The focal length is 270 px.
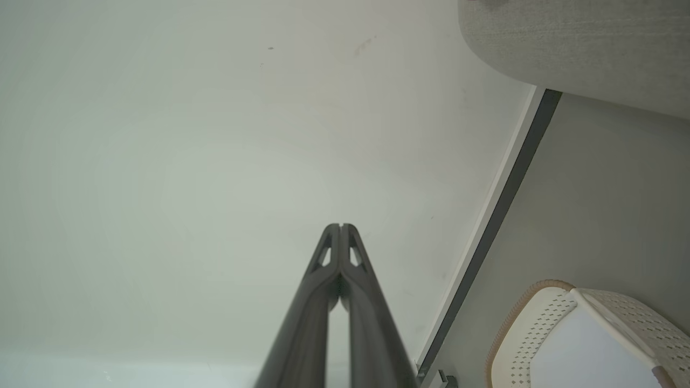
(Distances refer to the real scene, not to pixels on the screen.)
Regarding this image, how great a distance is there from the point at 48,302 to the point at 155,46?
80.9cm

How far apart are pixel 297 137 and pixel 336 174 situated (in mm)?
117

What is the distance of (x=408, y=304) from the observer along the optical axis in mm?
847

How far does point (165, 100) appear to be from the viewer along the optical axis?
0.500 m

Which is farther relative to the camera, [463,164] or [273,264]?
[273,264]

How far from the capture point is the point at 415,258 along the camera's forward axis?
2.450 feet

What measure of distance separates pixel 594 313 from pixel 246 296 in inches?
30.80

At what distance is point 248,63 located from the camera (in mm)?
478

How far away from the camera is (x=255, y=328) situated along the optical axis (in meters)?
0.874

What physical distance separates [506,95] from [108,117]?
31.55 inches

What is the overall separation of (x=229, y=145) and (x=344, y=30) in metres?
0.314

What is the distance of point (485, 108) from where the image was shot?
0.541 meters

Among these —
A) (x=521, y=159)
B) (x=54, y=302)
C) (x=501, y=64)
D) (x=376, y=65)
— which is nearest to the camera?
(x=501, y=64)

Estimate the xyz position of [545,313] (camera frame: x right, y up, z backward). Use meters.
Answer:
(0.353, -0.175, -0.446)

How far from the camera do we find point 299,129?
545 mm

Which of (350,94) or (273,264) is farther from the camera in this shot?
(273,264)

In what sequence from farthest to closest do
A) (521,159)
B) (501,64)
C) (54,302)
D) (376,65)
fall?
(54,302) → (521,159) → (376,65) → (501,64)

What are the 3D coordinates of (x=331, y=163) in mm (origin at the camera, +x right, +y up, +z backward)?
(-28, 111, -586)

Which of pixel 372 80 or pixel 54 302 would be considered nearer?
pixel 372 80

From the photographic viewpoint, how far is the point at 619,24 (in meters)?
0.152

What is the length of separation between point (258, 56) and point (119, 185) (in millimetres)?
426

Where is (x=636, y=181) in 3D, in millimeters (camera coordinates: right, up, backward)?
(467, 50, -395)

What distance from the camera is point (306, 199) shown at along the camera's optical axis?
63.1 centimetres
